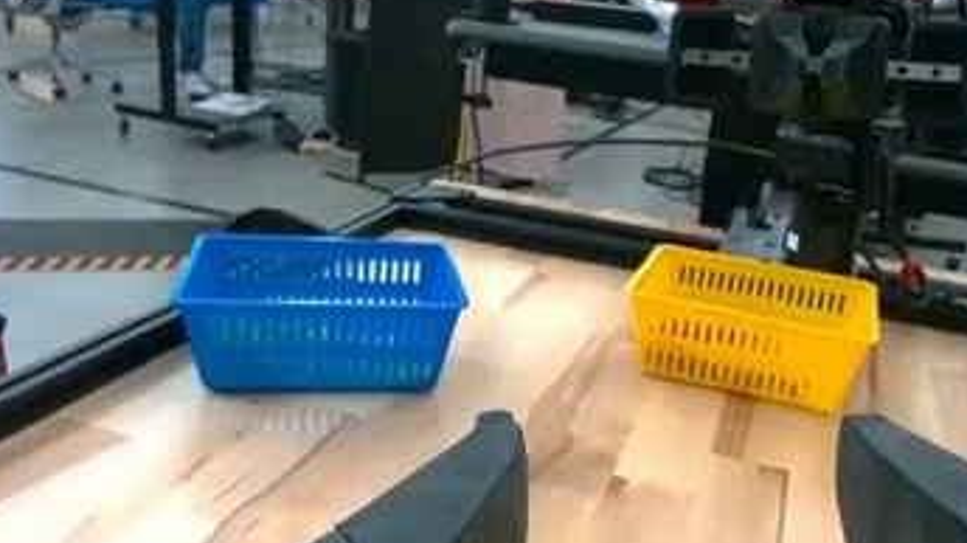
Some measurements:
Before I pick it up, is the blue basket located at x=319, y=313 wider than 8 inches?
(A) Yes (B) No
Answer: B
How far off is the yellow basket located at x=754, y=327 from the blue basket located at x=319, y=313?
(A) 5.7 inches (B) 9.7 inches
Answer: B
